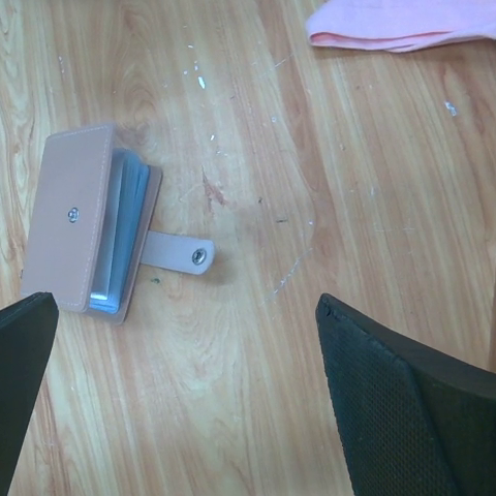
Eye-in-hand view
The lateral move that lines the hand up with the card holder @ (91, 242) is 52 mm left.
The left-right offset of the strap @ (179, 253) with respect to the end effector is 6 mm left.
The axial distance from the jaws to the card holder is 74 mm.
